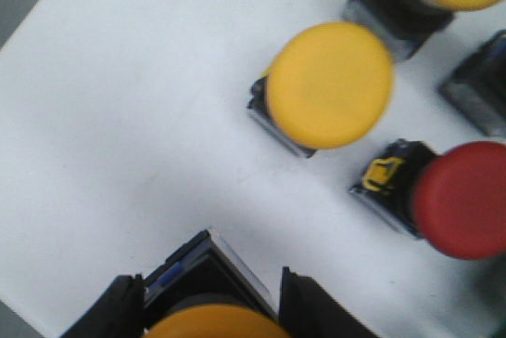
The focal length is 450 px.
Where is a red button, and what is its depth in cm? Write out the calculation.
Position in the image: (460, 194)
Edges: (459, 147), (459, 257)
Span in pixels = 257 - 147 = 110 px
Real span ~ 3.4 cm
Depth = focal length * real span / span in pixels = 450 * 3.4 / 110 = 13.9 cm
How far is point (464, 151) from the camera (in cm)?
14.0
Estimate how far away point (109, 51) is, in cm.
21.2
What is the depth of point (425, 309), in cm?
22.0
